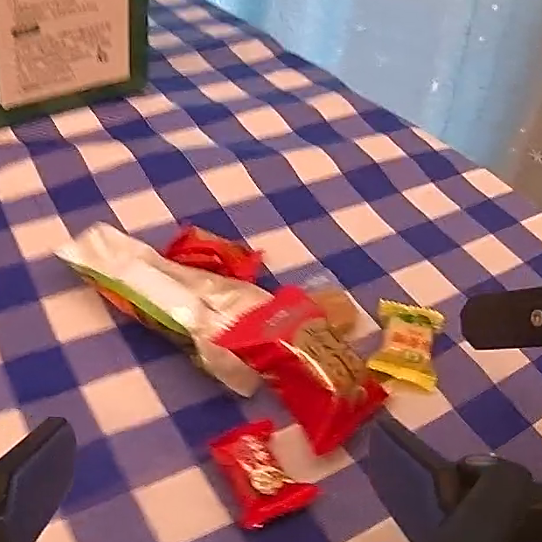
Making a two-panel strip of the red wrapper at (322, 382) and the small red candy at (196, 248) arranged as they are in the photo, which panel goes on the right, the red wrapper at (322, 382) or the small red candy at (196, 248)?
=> The red wrapper.
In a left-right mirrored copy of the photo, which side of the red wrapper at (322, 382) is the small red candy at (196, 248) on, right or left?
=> Right.
